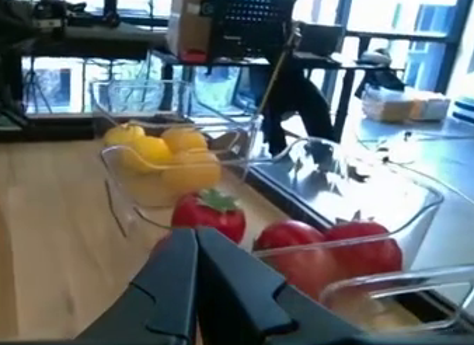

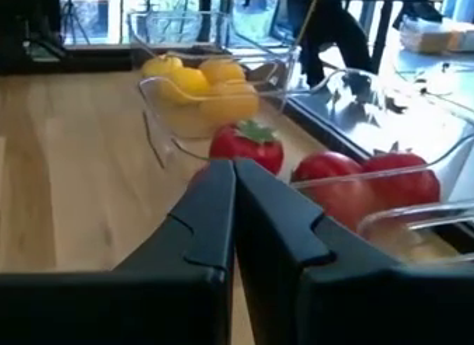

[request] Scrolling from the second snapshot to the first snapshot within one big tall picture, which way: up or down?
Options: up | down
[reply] up
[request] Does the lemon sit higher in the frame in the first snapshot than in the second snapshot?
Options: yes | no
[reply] no
